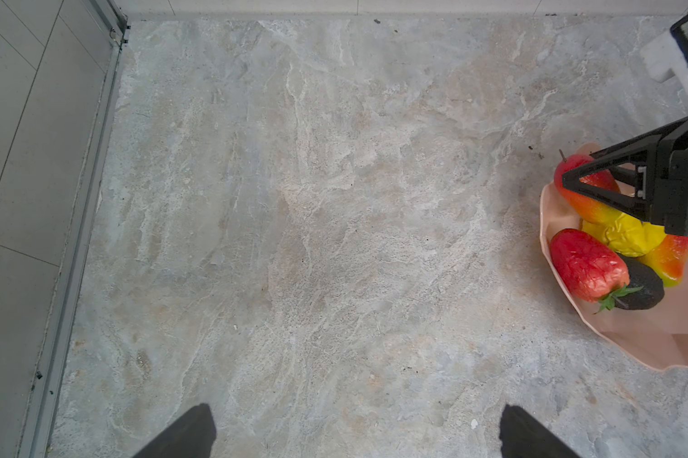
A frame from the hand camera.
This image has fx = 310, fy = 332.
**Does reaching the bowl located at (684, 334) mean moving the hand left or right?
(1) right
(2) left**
(1)

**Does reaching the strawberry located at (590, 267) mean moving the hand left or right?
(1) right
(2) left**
(1)

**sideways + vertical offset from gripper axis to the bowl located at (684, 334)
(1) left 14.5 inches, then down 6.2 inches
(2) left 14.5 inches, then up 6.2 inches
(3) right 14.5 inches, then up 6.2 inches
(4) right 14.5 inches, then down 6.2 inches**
(4)

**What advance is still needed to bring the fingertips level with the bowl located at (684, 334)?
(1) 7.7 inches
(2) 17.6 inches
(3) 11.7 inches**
(1)

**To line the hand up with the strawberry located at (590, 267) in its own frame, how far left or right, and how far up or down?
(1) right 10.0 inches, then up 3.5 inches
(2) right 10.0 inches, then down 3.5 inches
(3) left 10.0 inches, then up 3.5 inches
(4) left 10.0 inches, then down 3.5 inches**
(2)

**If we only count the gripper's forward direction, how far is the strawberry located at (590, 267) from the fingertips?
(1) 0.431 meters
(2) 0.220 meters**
(2)

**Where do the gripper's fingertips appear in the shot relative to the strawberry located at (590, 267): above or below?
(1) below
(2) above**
(1)

